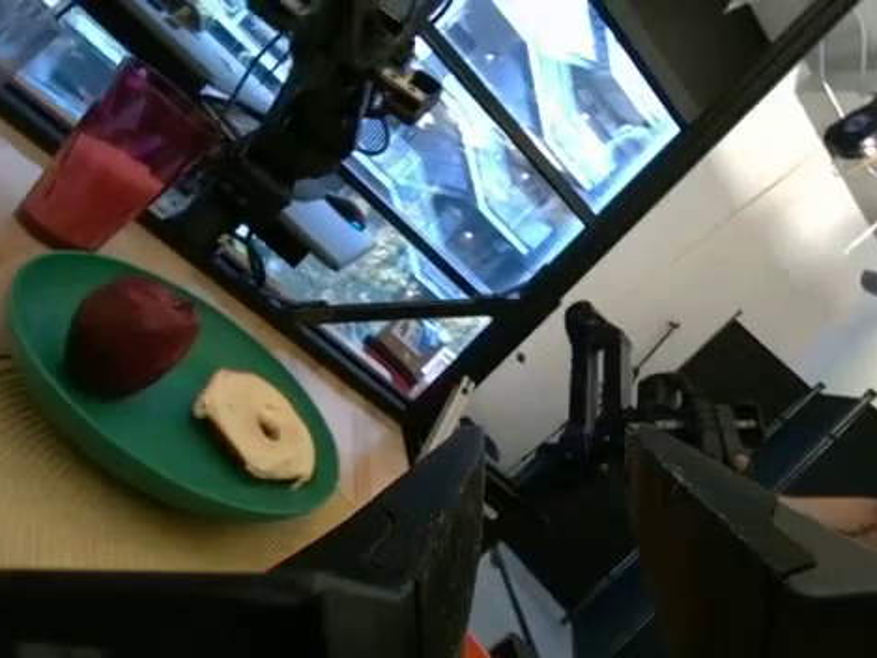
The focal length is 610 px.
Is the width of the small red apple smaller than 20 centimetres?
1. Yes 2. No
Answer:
1. Yes
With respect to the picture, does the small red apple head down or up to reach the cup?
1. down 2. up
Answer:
2. up
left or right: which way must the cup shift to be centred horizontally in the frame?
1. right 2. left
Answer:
1. right
